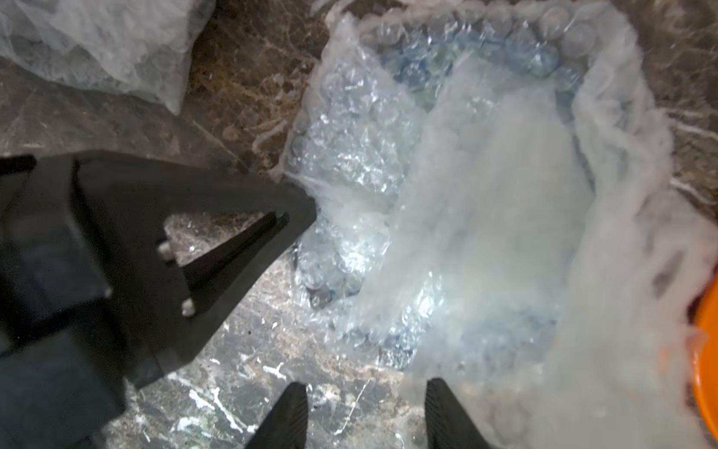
- How far is the surface at (435, 313) located from the surface at (92, 286)?
A: 125 mm
B: 902 mm
C: 242 mm
D: 467 mm
- A: 125 mm
- Is it the surface at (84, 272) or the surface at (433, 129) that's closer to the camera?
A: the surface at (84, 272)
B: the surface at (433, 129)
- A: the surface at (84, 272)
- does the surface at (352, 111) sit closer to the lens than the surface at (64, 119) does
A: No
B: Yes
- B: Yes
- Estimate how far from the lens the surface at (435, 313) is.
A: 65 mm
B: 141 mm
- B: 141 mm
- What depth would a depth sensor at the camera report for the surface at (92, 286)?
A: 119 mm
B: 62 mm
- B: 62 mm
- If I'm looking through this camera, how far away is the surface at (68, 99)?
A: 102 mm
B: 172 mm
- B: 172 mm
- dist the surface at (64, 119) to the surface at (84, 272)?
A: 360 mm
B: 174 mm
C: 84 mm
D: 41 mm
- B: 174 mm
